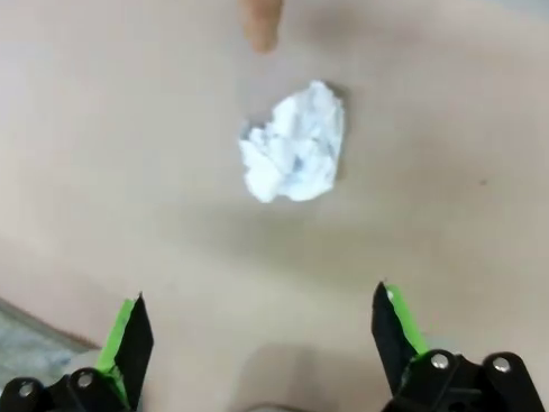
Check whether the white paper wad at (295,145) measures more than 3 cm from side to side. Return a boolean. true
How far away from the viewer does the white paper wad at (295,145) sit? Close to 199 mm.
